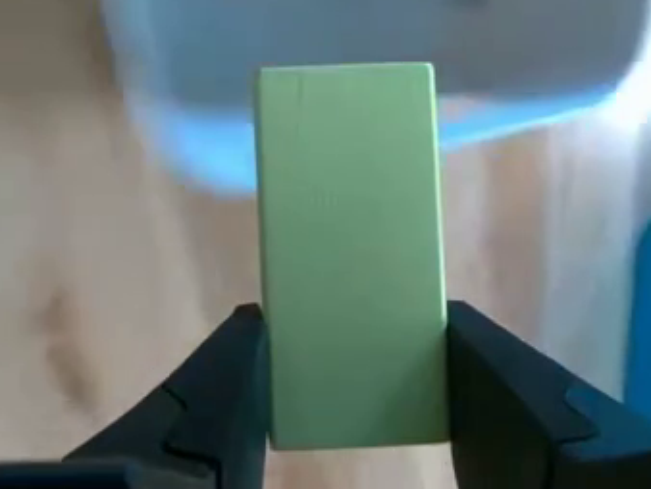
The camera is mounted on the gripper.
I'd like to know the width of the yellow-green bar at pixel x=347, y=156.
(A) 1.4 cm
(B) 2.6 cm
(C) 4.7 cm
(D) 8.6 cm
B
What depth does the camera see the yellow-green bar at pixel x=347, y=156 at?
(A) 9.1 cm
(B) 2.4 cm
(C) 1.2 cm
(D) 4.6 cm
A
